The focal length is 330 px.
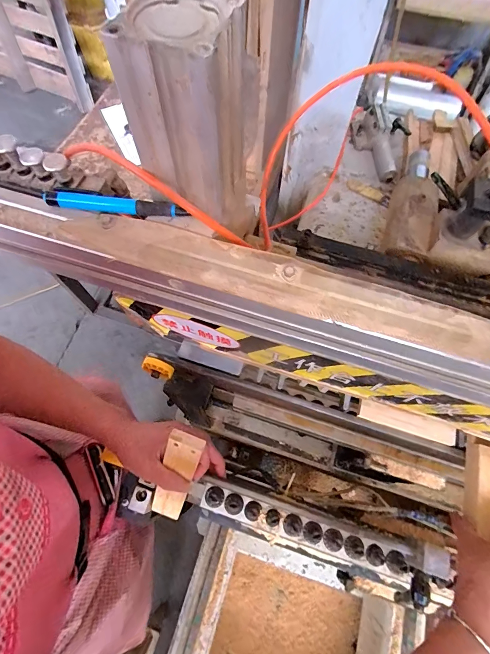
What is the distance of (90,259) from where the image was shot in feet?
0.943

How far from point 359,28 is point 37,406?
2.610 feet

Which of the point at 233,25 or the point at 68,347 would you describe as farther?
the point at 68,347

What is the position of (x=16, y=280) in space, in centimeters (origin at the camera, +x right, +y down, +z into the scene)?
(-106.9, -21.5, 152.5)

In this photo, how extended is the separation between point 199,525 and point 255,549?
211 mm

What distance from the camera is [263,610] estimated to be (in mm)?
1087

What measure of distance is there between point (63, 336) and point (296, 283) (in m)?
1.485

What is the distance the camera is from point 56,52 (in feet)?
5.680

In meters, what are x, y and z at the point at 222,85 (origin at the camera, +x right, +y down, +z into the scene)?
(-0.014, -0.153, 0.207)

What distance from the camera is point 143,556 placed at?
1.947 ft

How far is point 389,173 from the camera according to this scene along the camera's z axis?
724 mm

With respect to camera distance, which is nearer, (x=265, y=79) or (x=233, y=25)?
(x=233, y=25)

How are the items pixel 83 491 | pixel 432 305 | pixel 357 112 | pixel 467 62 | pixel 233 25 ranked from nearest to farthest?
pixel 233 25 → pixel 432 305 → pixel 83 491 → pixel 357 112 → pixel 467 62

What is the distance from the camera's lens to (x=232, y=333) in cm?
34.0

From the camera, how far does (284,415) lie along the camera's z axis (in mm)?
591

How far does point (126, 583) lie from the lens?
51.3cm

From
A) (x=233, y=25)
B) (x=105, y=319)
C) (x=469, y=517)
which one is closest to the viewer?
(x=233, y=25)

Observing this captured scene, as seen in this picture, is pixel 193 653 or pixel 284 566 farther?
pixel 284 566

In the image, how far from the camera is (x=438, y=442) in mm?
445

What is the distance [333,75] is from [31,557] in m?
0.837

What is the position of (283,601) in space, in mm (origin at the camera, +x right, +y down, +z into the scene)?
(130, 922, 1098)

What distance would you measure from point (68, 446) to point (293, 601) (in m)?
1.073

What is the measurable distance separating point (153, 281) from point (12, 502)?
0.616 ft
